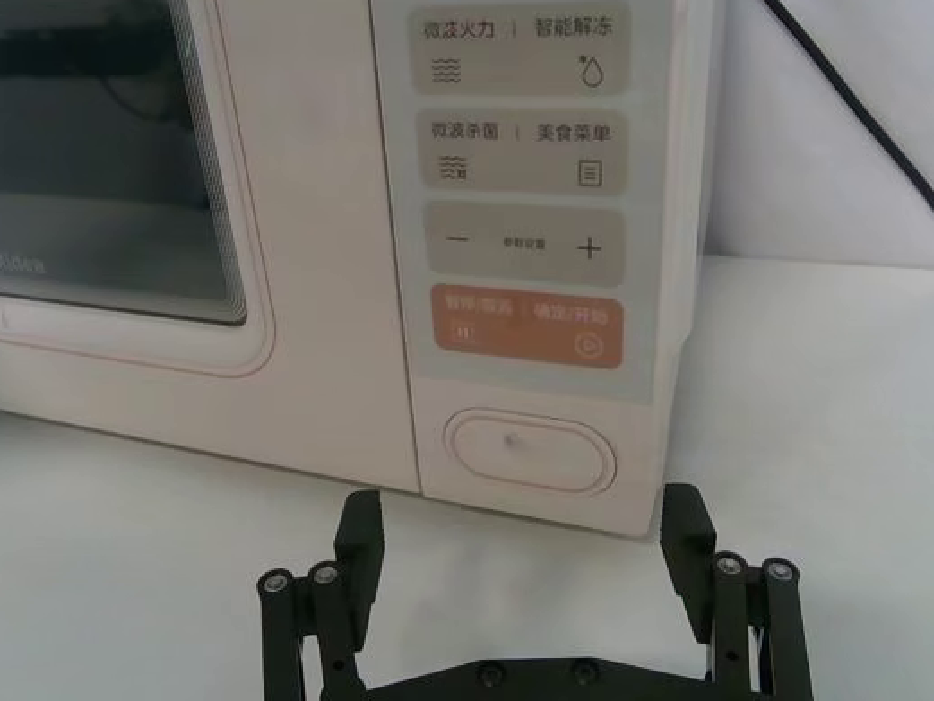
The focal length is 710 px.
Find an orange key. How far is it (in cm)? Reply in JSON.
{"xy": [524, 327], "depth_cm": 20.7}
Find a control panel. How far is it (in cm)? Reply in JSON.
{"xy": [524, 164], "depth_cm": 18.7}
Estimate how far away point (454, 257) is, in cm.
20.5
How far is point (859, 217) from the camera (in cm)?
42.9
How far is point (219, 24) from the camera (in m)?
0.201
